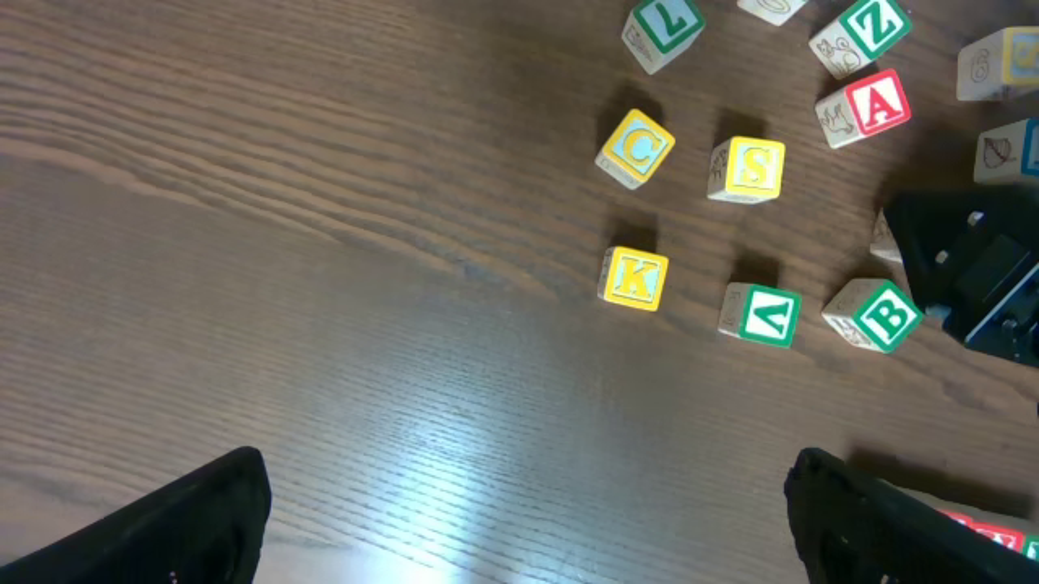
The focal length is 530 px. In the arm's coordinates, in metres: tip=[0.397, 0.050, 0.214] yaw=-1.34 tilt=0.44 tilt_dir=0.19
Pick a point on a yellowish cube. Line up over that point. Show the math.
Yellowish cube: pixel (633, 276)
Going straight down, the gripper lands at: (514, 342)
Offset right in the image: about 0.064 m
Offset up in the image: about 0.040 m
Image right, in the arm's axes = (cos(yaw), sin(yaw)) = (cos(-1.34), sin(-1.34)) = (0.229, -0.973)
Image up, in the arm's axes = (-sin(yaw), cos(yaw)) = (0.973, 0.229)
Move = offset right * image right + offset up * image up = 0.064 * (0.229, -0.973) + 0.040 * (0.973, 0.229) = (0.054, -0.053) m
Goal = tip + move = (0.397, 0.050) + (0.054, -0.053) = (0.451, -0.003) m
Length of the move = sqrt(0.054^2 + (-0.053)^2) = 0.076 m
Lined up before moving (within 0.02 m)? 0.076 >= 0.02, so no
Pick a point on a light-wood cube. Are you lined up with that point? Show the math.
Light-wood cube: pixel (870, 313)
Going straight down, the gripper lands at: (514, 342)
Offset right in the image: about 0.194 m
Offset up in the image: about 0.021 m
Image right, in the arm's axes = (cos(yaw), sin(yaw)) = (cos(-1.34), sin(-1.34)) = (0.229, -0.973)
Image up, in the arm's axes = (-sin(yaw), cos(yaw)) = (0.973, 0.229)
Move = offset right * image right + offset up * image up = 0.194 * (0.229, -0.973) + 0.021 * (0.973, 0.229) = (0.065, -0.184) m
Goal = tip + move = (0.397, 0.050) + (0.065, -0.184) = (0.462, -0.134) m
Length of the move = sqrt(0.065^2 + (-0.184)^2) = 0.195 m
Lined up (within 0.02 m)? 0.195 >= 0.02, so no
